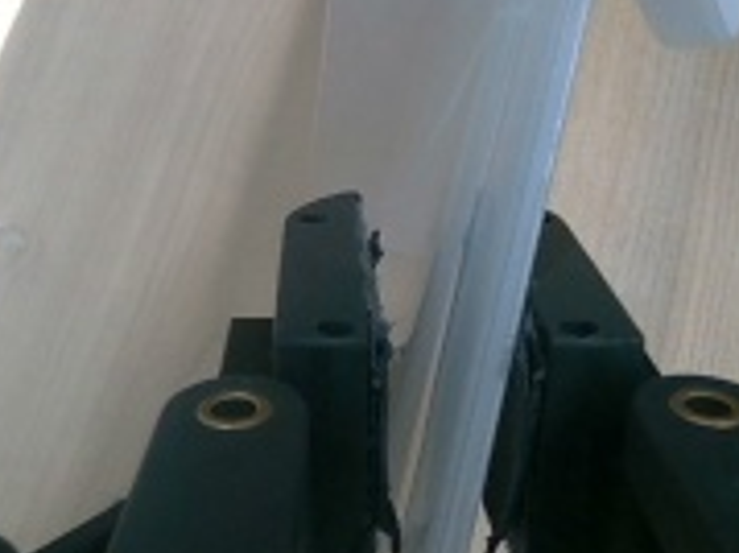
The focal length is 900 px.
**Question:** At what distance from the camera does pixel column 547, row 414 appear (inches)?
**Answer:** Approximately 2.9 in

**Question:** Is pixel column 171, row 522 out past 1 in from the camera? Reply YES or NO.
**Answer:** YES

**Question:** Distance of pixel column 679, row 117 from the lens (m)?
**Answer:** Approximately 0.192 m

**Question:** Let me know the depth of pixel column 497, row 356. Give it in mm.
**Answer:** Approximately 76 mm

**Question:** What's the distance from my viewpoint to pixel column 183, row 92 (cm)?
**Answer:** Approximately 18.1 cm

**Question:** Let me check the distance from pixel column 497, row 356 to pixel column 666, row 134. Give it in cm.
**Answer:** Approximately 13.1 cm

